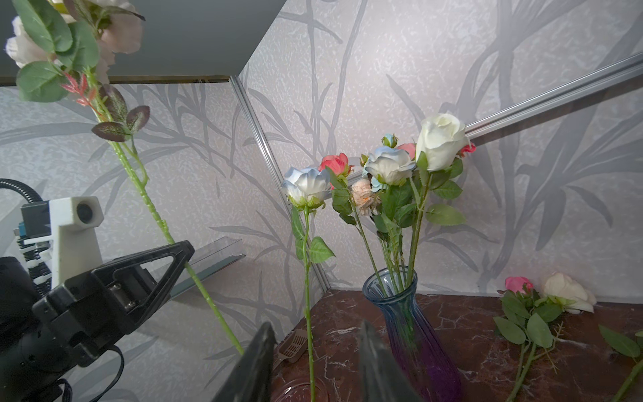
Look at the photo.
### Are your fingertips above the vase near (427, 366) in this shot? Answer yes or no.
Yes.

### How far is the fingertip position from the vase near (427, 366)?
approx 16.3 inches

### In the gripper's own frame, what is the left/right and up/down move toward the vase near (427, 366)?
To line the gripper up with the vase near (427, 366) in its own frame, it should move 7.9 inches to the right and 12.7 inches down.

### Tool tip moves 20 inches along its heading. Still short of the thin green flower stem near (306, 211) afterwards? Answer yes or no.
no

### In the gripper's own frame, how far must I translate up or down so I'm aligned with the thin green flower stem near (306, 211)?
The up/down move of the end effector in its own frame that lines it up with the thin green flower stem near (306, 211) is 3.0 inches down.

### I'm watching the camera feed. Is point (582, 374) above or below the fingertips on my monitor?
Point (582, 374) appears below the fingertips in the image.

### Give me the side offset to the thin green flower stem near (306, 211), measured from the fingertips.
For the thin green flower stem near (306, 211): 0.2 inches to the left.

